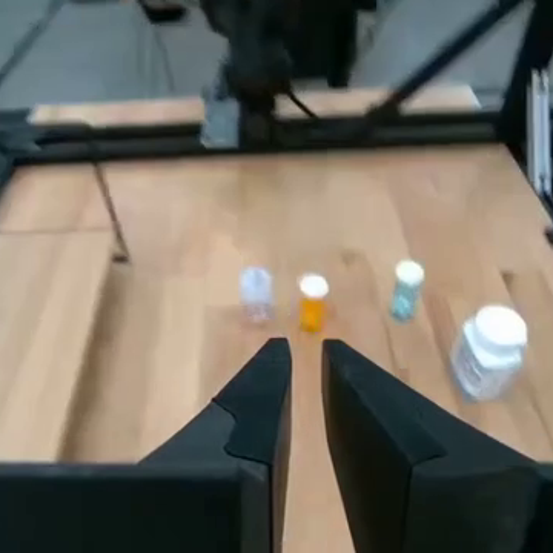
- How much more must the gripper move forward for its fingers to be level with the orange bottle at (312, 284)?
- ~346 mm.
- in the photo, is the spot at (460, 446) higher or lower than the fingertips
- Lower.
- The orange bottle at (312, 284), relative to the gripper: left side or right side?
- Right.
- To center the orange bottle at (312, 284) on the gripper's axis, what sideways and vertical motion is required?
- 41 mm right and 109 mm down.
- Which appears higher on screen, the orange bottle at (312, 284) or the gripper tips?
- The orange bottle at (312, 284).
